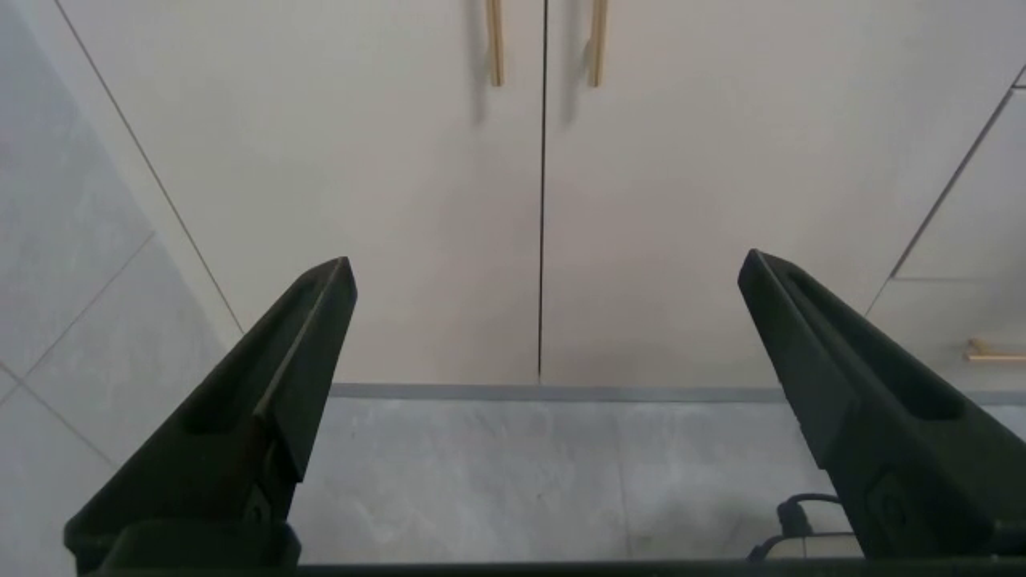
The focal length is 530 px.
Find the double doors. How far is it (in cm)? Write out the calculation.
Pixel: (675, 209)
Endpoints: (167, 193), (940, 193)
Size in pixels = 940 - 167 = 773 px
True size: about 76.1 cm
Distance from the camera = focal length * true size / size in pixels = 530 * 76.1 / 773 = 52.2 cm
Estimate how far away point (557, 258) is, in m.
0.568
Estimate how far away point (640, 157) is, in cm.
48.1
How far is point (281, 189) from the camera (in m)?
0.511
